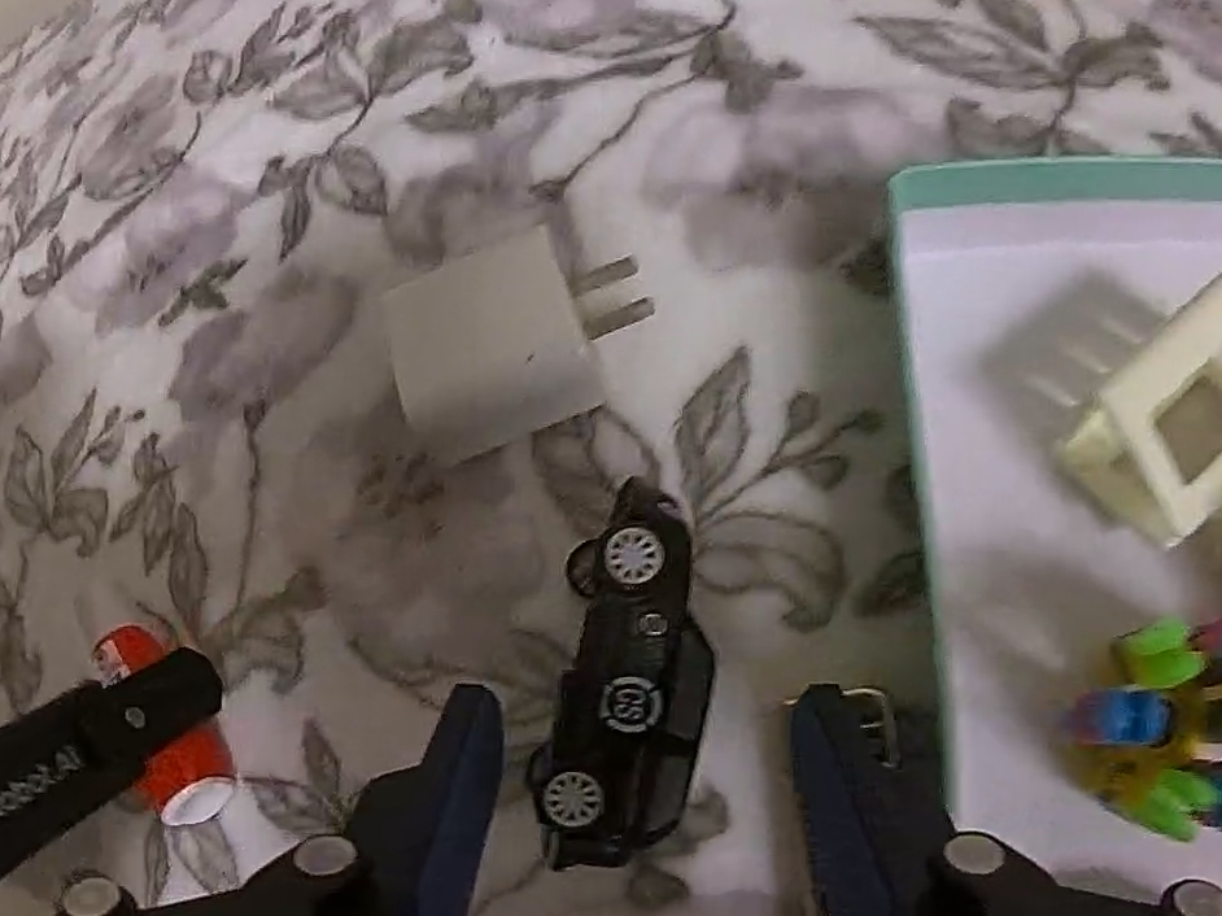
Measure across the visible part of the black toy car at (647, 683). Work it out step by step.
Real size ≈ 2.5 cm
Opposite edges: (571, 669), (710, 696)
Size in the image = √((710 - 571)² + (696 - 669)²) = 142 px
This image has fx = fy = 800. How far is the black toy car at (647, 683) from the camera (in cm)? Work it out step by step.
Depth = focal length × real size / size in the image = 800 × 2.5 / 142 = 14.1 cm
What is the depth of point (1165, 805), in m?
0.099
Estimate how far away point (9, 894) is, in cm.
18.2
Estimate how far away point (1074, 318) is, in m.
0.160
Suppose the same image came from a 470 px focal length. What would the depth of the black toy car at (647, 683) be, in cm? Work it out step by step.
Depth = focal length × real size / size in the image = 470 × 2.5 / 142 = 8.3 cm
